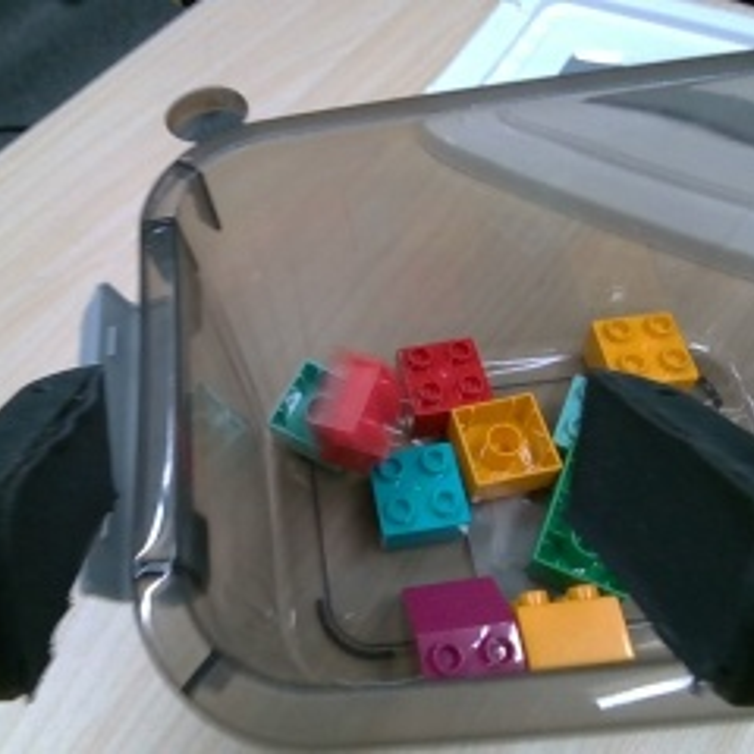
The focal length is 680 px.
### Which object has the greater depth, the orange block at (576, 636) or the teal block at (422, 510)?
The teal block

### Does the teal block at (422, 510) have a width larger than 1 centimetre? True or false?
True

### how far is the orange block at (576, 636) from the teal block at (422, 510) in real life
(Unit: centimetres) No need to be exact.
6 centimetres

